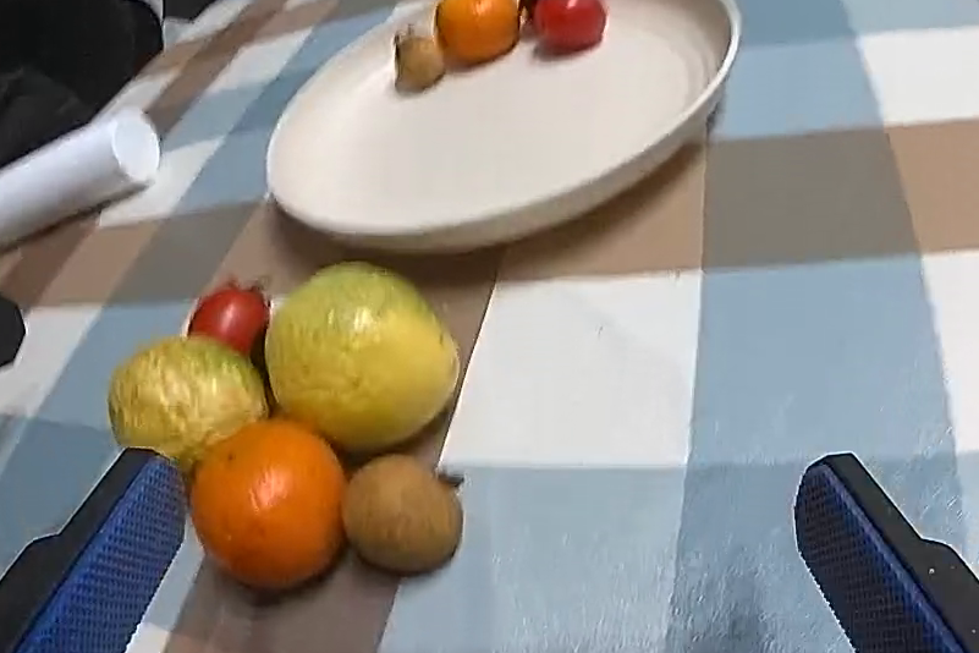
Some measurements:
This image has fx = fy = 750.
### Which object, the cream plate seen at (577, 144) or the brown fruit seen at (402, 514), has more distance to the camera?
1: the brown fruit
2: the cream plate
2

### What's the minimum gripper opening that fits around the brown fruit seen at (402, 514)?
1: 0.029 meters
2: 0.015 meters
1

